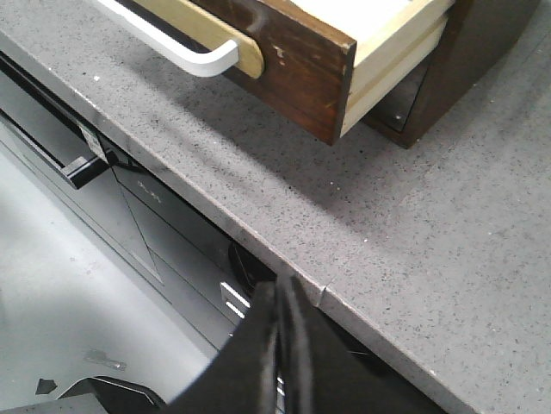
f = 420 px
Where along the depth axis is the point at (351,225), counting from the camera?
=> That's 0.37 meters.
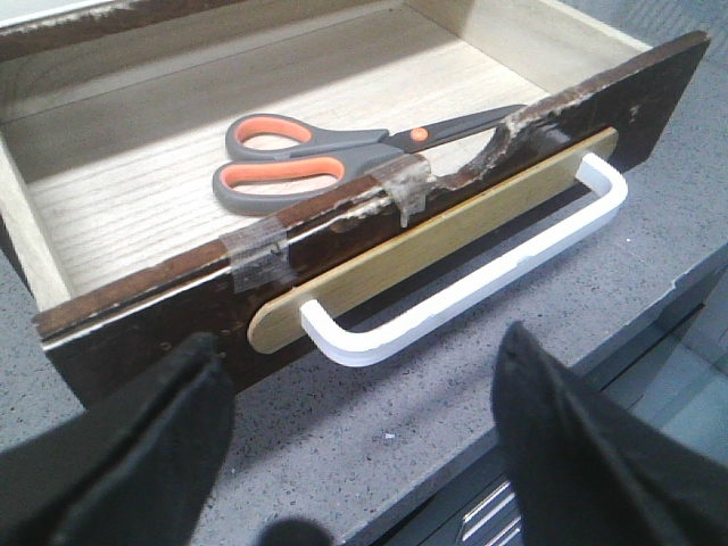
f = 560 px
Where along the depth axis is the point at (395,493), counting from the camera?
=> That's 0.30 meters.
